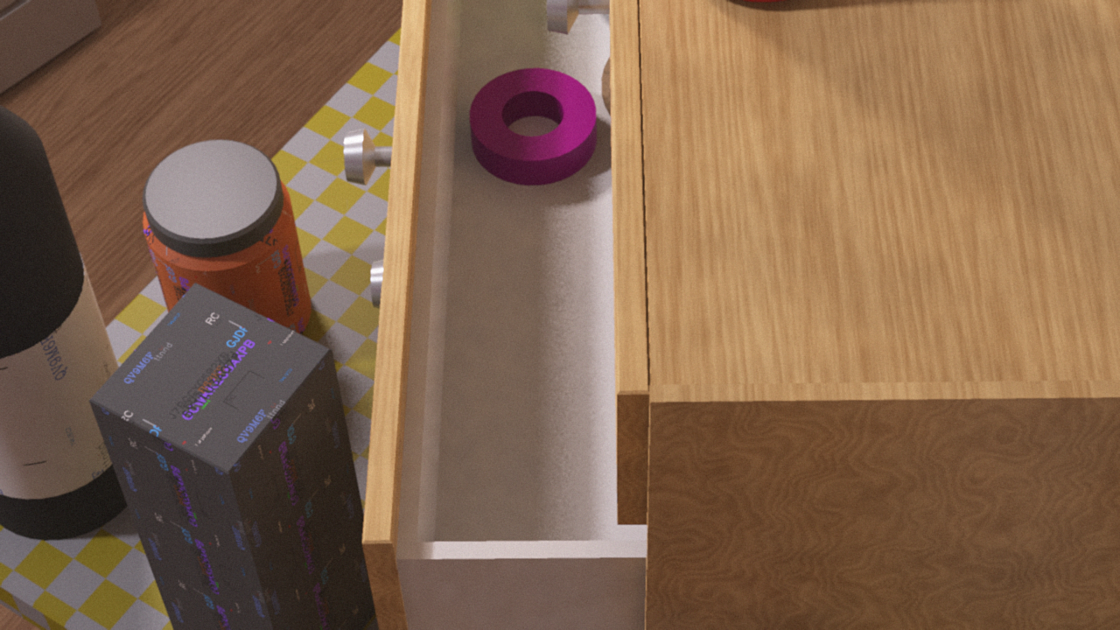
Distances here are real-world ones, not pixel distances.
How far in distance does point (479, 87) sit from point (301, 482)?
292 millimetres

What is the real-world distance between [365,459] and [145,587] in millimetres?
131

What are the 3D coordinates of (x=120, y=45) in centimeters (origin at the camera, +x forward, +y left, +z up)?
(223.2, 49.6, 30.5)

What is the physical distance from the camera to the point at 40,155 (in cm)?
86.3

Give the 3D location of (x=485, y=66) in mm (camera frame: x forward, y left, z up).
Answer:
(1065, 40, 134)

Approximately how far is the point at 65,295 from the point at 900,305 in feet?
1.304

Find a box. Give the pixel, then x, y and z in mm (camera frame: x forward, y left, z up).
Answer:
[239,472], at (791, 128, -63)

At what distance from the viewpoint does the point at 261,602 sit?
868 millimetres

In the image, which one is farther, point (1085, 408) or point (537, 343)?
point (537, 343)

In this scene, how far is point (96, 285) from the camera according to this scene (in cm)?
201.9

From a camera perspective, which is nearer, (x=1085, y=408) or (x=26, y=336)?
(x=1085, y=408)

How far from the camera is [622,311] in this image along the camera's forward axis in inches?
28.47

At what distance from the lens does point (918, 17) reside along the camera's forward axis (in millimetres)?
799

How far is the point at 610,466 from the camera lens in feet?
2.973

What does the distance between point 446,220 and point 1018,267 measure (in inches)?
13.32

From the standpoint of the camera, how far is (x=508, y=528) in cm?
88.7

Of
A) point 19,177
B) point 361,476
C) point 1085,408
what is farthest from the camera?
point 361,476

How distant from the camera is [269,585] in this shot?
0.862m
